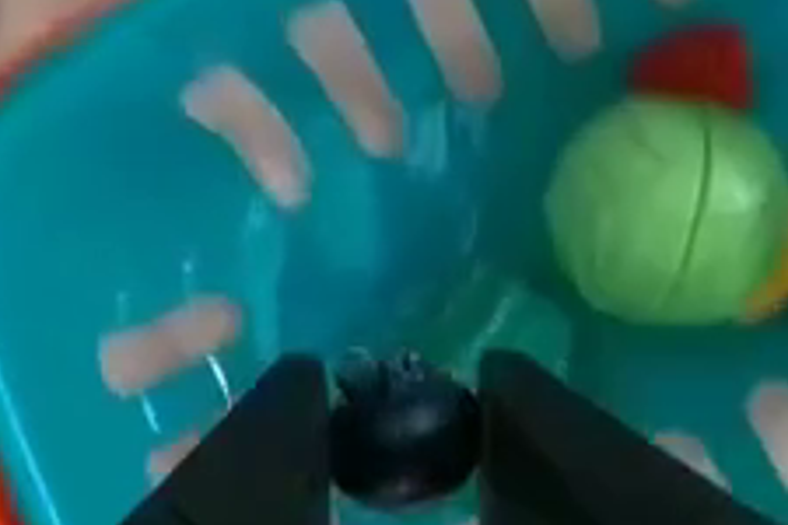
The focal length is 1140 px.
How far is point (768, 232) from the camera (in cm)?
23.2
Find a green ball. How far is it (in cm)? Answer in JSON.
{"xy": [670, 208], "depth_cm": 23.1}
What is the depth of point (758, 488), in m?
0.264
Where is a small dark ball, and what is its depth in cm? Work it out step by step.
Location: (397, 428)
Endpoints: (406, 355), (406, 509)
Size in the image = 509 - 355 = 154 px
Physical size ~ 1.4 cm
Distance from the camera = focal length * physical size / size in the image = 1140 * 1.4 / 154 = 10.4 cm
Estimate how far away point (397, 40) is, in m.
0.264
